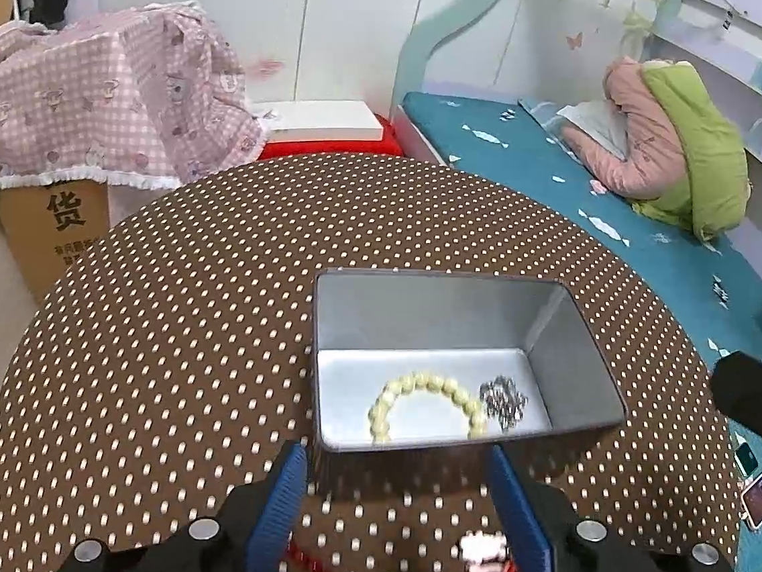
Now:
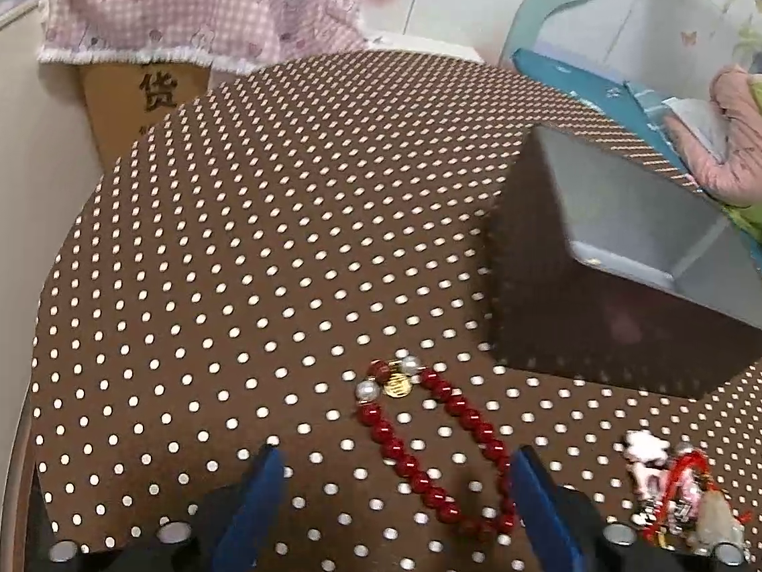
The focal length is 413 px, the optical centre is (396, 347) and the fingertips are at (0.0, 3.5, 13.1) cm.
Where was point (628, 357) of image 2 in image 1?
[462, 467]
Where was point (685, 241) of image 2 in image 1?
[527, 317]
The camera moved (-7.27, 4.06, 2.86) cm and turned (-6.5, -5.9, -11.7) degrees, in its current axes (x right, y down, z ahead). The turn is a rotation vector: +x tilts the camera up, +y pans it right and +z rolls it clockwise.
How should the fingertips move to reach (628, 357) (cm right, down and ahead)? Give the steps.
In image 1: (462, 467)
Lens distortion: too large to triangulate
Depth by eye: about 16.1 cm
Right of the camera: about 10.2 cm
Down from the camera: about 0.4 cm
From the fingertips = (right, down, depth) - fingertips = (10.2, 0.4, 16.1) - (0.0, 3.5, 13.1) = (10.2, -3.1, 3.0) cm
If I closed now, would that point be between the fingertips? no
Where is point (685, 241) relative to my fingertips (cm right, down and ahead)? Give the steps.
In image 1: (527, 317)
Lens distortion: too large to triangulate
Depth by eye: about 20.4 cm
Right of the camera: about 17.9 cm
Down from the camera: about -6.6 cm
From the fingertips = (right, down, depth) - fingertips = (17.9, -6.6, 20.4) - (0.0, 3.5, 13.1) = (17.9, -10.1, 7.3) cm
If I closed now, would that point be between the fingertips? no
